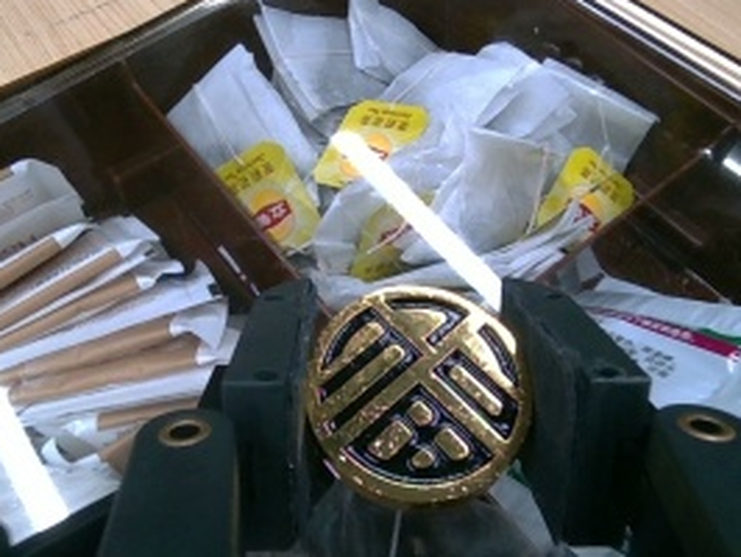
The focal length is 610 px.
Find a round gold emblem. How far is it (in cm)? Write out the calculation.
Pixel: (419, 410)
Opposite edges: (419, 288), (419, 502)
Apparent span = 502 - 288 = 214 px
Real span ≈ 3.1 cm
Depth = focal length * real span / apparent span = 610 * 3.1 / 214 = 8.8 cm
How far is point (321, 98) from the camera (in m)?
0.187
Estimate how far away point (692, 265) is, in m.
0.202
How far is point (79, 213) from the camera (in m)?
0.171
